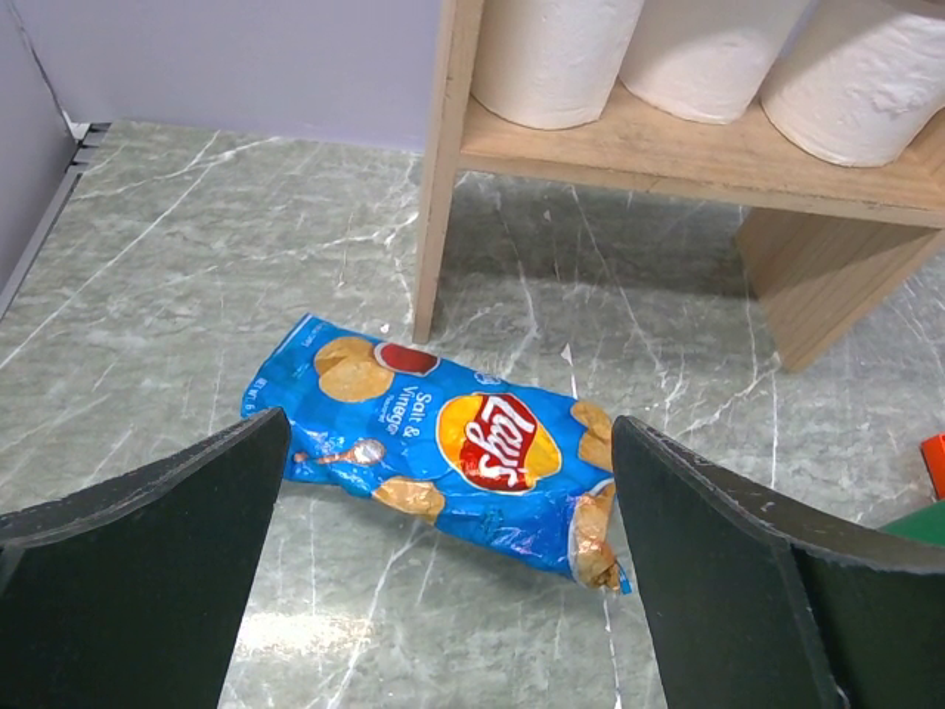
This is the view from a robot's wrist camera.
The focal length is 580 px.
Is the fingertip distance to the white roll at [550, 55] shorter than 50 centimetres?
yes
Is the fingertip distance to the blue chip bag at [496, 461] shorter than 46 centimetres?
yes
